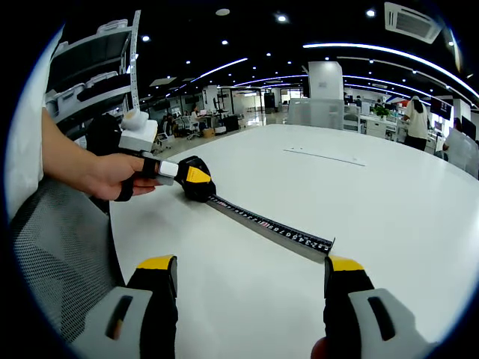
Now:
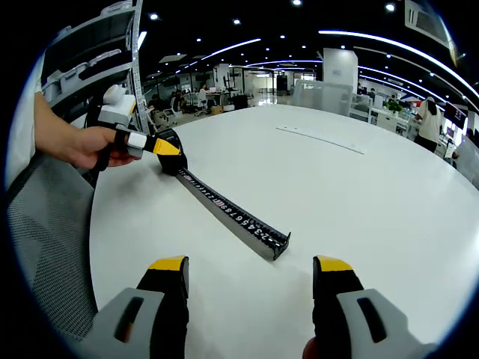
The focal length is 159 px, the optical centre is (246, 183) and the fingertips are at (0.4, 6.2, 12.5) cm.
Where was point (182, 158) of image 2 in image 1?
[211, 184]
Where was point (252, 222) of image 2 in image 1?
[300, 236]
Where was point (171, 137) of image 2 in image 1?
[201, 165]
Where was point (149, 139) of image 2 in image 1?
[182, 168]
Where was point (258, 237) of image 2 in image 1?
[311, 247]
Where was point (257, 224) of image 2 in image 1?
[305, 236]
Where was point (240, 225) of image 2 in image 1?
[292, 240]
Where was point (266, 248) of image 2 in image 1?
[319, 254]
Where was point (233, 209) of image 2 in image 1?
[280, 227]
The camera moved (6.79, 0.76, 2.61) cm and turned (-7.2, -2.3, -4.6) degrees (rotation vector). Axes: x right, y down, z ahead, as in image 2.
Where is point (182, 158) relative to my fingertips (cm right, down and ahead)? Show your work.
Same point in image 1: (211, 184)
Lens distortion: too large to triangulate
Estimated depth ≈ 29.0 cm
Right of the camera ≈ -12.3 cm
Down from the camera ≈ -4.9 cm
Offset = (right, down, depth) - fingertips = (-12.3, -4.9, 29.0) - (0.4, 6.2, 12.5) = (-12.7, -11.1, 16.5) cm
Between the fingers? no
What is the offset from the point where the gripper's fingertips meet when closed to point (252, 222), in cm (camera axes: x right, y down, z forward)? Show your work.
Same point in image 1: (300, 236)
Lens distortion: too large to triangulate
Estimated depth ≈ 17.1 cm
Right of the camera = (x - centre x) · depth / focal length = (252 - 246) · 17.1 / 159 = 0.6 cm
Down from the camera = (y - centre y) · depth / focal length = (222 - 183) · 17.1 / 159 = 4.2 cm
Offset = (right, down, depth) - fingertips = (0.6, 4.2, 17.1) - (0.4, 6.2, 12.5) = (0.2, -2.0, 4.6) cm
Between the fingers? no
